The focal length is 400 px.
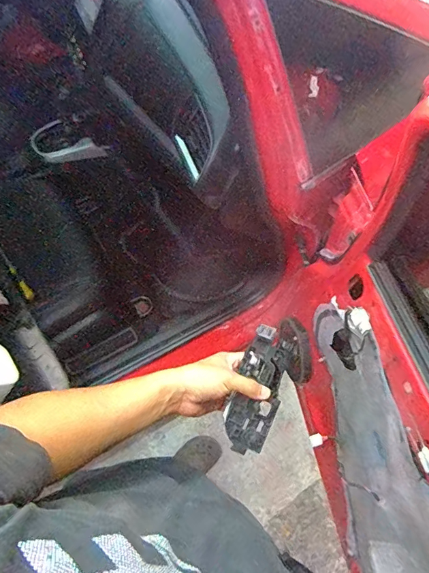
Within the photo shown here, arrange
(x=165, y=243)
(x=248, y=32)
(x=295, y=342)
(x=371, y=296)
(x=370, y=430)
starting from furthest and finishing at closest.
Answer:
(x=165, y=243)
(x=295, y=342)
(x=370, y=430)
(x=371, y=296)
(x=248, y=32)

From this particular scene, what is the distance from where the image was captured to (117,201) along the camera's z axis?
1170mm

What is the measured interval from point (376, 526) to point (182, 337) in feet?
2.30

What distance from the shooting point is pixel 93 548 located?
25.4cm

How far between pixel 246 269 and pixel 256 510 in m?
0.79

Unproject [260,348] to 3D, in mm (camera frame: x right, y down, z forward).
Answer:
(67, 91, 587)

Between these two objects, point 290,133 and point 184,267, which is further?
point 184,267

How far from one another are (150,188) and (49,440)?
869mm

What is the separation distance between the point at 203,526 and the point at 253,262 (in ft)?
3.08

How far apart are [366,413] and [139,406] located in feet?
1.45

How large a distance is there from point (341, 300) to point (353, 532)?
529mm

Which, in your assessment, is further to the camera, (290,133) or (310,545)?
(310,545)

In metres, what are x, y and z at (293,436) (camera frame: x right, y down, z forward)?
(0.279, 0.530, 1.422)

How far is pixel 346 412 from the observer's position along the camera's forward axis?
0.82 meters

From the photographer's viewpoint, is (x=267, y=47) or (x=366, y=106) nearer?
(x=267, y=47)

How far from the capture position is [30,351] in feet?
3.37

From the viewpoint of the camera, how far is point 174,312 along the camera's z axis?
4.321 feet

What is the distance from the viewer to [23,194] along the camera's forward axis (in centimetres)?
108.6

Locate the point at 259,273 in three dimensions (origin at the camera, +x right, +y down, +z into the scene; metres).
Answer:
(0.143, -0.042, 1.263)

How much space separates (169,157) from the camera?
45.86 inches

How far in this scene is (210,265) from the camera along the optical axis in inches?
50.66

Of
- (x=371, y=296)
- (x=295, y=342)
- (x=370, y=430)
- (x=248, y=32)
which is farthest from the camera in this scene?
(x=295, y=342)

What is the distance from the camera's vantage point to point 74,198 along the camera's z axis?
1130 mm
